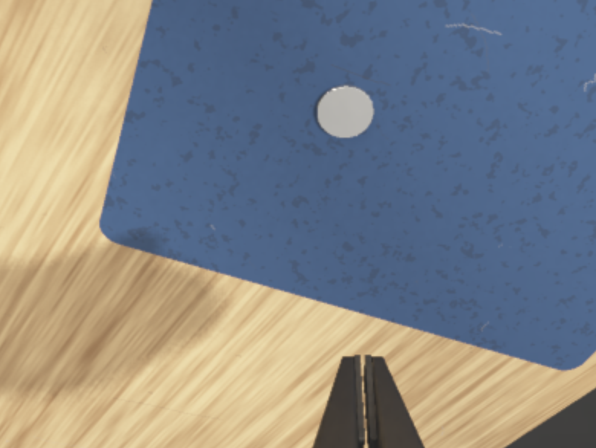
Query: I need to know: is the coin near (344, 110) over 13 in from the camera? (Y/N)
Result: N
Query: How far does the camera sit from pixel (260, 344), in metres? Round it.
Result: 0.30 m.
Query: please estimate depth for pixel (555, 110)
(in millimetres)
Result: The camera is 226 mm from pixel (555, 110).
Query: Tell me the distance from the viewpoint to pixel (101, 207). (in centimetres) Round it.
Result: I'd estimate 25 cm.
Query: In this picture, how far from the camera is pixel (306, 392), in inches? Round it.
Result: 13 in, roughly.
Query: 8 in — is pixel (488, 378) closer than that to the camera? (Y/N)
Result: N
